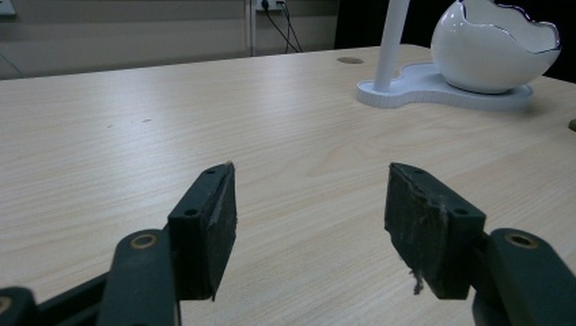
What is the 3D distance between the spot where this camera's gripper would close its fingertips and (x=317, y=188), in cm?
9.9

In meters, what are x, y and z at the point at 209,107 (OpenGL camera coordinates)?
(-0.086, 0.061, -0.325)

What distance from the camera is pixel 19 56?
1.252m

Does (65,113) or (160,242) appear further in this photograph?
(65,113)

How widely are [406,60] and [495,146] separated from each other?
331 mm

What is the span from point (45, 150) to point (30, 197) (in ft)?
0.215

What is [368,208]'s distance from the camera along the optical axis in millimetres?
196

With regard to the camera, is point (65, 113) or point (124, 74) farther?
point (124, 74)

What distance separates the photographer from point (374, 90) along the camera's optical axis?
357 millimetres

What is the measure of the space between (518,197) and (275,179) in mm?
178

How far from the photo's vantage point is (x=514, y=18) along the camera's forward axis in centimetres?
38.0

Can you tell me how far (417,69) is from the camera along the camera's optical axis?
443 mm

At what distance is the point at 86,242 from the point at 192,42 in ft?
5.233

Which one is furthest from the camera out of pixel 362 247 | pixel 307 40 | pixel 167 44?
pixel 307 40

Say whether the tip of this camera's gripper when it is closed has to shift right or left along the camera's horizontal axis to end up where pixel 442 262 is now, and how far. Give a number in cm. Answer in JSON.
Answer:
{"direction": "right", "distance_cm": 2.8}

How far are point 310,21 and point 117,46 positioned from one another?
1.057 meters

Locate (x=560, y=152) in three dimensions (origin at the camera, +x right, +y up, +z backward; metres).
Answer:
(0.255, 0.010, -0.274)

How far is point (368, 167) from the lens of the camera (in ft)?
0.778

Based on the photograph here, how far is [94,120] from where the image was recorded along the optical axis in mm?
286

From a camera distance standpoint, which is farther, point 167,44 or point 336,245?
point 167,44

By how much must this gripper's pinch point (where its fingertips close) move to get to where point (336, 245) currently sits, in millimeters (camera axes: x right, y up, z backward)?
(18, -39, -54)

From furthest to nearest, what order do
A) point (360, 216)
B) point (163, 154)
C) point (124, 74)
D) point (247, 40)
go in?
point (247, 40) > point (124, 74) > point (163, 154) > point (360, 216)

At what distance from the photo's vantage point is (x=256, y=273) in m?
0.149

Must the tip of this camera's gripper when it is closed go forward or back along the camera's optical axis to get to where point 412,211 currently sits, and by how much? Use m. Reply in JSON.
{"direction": "back", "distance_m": 0.028}

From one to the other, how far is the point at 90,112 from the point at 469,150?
0.374 m

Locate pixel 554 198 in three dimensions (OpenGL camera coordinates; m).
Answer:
(0.194, -0.026, -0.213)

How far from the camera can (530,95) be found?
1.208ft
